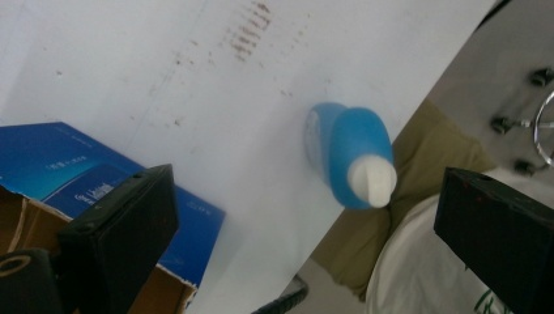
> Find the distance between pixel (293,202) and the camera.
The camera is 391 millimetres from pixel (293,202).
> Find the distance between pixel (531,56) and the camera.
The camera is 1054 millimetres from pixel (531,56).
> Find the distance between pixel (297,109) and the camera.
The camera is 367 millimetres from pixel (297,109).
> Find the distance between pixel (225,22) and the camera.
The camera is 341 millimetres from pixel (225,22).
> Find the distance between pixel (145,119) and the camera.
The camera is 362 millimetres from pixel (145,119).
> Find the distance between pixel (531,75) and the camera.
The camera is 1067 millimetres from pixel (531,75).
